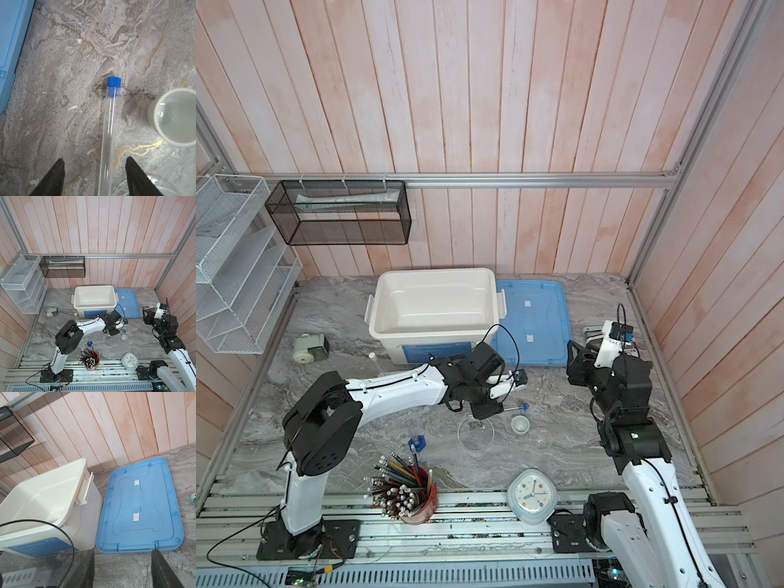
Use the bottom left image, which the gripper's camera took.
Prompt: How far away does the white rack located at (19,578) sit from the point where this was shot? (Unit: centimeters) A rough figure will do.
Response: The camera is 42 centimeters from the white rack located at (19,578).

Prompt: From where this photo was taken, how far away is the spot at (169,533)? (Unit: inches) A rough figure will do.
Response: The depth is 12 inches.

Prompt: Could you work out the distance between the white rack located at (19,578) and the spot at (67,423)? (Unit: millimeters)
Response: Roughly 509 millimeters in a straight line.

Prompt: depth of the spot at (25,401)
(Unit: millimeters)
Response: 482 millimeters, roughly.

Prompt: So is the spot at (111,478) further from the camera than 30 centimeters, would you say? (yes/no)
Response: yes

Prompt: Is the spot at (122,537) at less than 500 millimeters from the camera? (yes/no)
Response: yes

